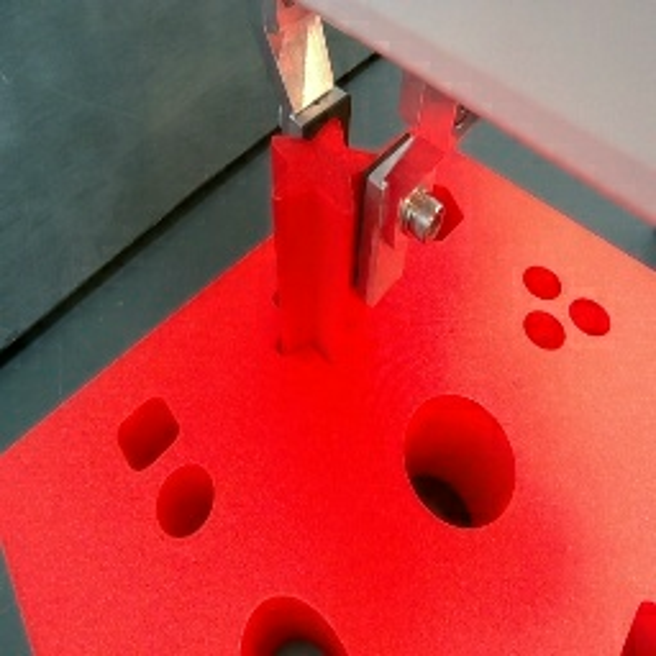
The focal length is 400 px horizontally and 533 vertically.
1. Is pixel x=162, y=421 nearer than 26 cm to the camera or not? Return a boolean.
True
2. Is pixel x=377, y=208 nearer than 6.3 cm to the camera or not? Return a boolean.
False
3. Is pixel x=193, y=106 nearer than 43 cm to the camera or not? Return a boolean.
True
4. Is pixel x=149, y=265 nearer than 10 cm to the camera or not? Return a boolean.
False
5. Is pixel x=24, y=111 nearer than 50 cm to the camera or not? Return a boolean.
True
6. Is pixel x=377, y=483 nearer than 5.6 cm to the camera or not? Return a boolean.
False
